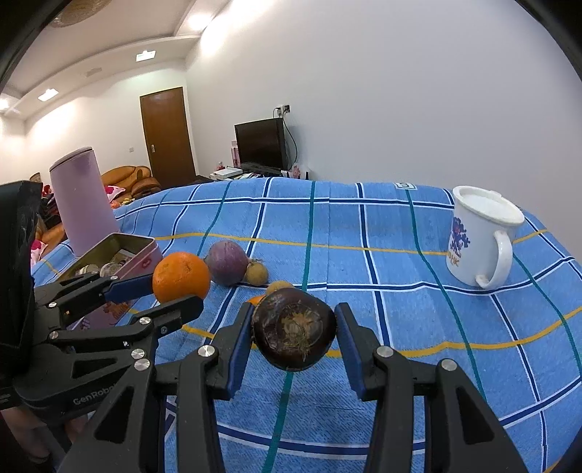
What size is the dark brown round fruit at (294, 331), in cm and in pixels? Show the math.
Real size ≈ 4.1 cm
Opposite edges: (254, 310), (328, 349)
Size in the image = √((328 − 254)² + (349 − 310)²) = 84 px
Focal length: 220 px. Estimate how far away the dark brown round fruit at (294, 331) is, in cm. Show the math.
Depth = focal length × real size ÷ size in the image = 220 × 4.1 ÷ 84 = 10.7 cm
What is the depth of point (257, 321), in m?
0.103
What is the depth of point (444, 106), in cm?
72.9
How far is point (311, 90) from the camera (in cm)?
129.9
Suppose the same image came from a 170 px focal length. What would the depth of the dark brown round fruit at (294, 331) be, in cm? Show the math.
Depth = focal length × real size ÷ size in the image = 170 × 4.1 ÷ 84 = 8.3 cm
